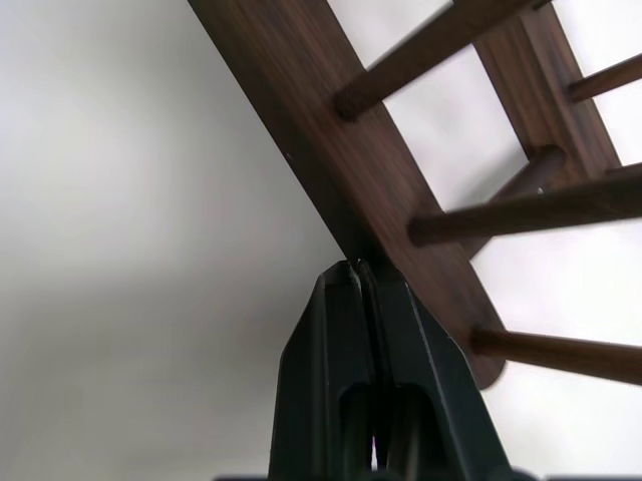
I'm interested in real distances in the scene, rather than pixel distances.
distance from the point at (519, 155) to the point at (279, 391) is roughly 151 mm
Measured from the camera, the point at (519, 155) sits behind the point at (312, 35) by 79 mm.
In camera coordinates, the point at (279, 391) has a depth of 62 mm.
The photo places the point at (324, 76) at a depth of 89 mm.
